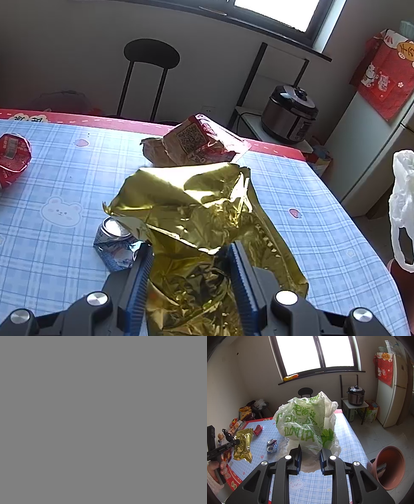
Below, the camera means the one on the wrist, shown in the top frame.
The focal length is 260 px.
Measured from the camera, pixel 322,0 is 1330 mm away.
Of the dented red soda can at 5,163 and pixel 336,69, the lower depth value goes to the dented red soda can at 5,163.
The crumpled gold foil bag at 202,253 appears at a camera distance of 110 mm.
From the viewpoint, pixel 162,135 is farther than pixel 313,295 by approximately 194 mm.
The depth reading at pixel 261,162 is 598 mm.
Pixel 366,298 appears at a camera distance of 370 mm.
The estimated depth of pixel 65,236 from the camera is 313 mm.
